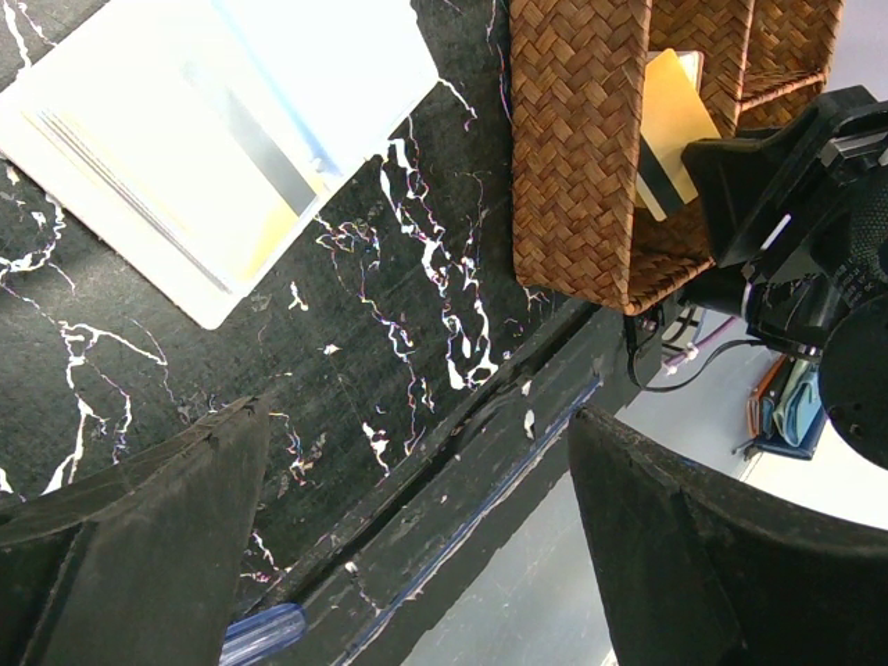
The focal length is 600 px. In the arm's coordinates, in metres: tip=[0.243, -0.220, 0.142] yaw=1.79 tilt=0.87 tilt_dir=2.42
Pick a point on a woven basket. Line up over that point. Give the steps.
Woven basket: pixel (584, 40)
Going straight down, the gripper lands at: (195, 291)
Gap right in the image ≈ 0.173 m
Gap up in the image ≈ 0.093 m
Image right, in the arm's axes = (cos(yaw), sin(yaw)) = (cos(1.79), sin(1.79)) = (-0.217, 0.976)
Image up, in the arm's axes = (-sin(yaw), cos(yaw)) = (-0.976, -0.217)
Move = gap right × image right + gap up × image up = 0.173 × (-0.217, 0.976) + 0.093 × (-0.976, -0.217) = (-0.128, 0.149) m
Goal = tip + move = (0.243, -0.220) + (-0.128, 0.149) = (0.115, -0.071) m
Distance to move = √((-0.128)² + 0.149²) = 0.196 m
Lined up to begin with (within 0.02 m)? 0.196 ≥ 0.02, so no
